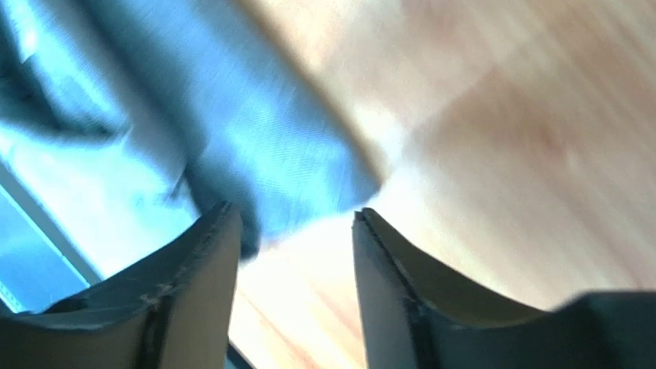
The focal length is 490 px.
the surface at (611,71) camera depth = 11.7 cm
closer to camera (the surface at (335,268) vs the surface at (167,103)) = The surface at (167,103)
Euclidean the surface at (259,145)–the surface at (611,71) = 10.4 cm
